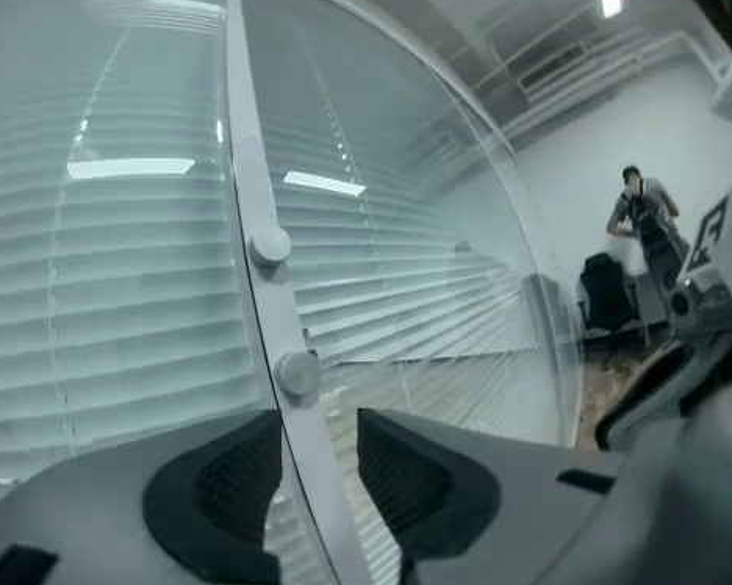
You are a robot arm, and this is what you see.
The scene depth at the surface at column 240, row 268 is 17.2 centimeters.
Looking through the camera, the surface at column 534, row 283 is about 87.7 centimeters away.
The surface at column 534, row 283 and the surface at column 240, row 268 are 104.6 centimeters apart.
The camera sees the surface at column 495, row 352 at a depth of 46.4 centimeters.
Checking the surface at column 351, row 269 against the surface at column 107, row 374, the one with less depth is the surface at column 107, row 374.
The camera is separated from the surface at column 332, row 294 by 23.9 centimeters.
From the surface at column 351, row 269 to the surface at column 107, row 374 it is 24.4 centimeters.
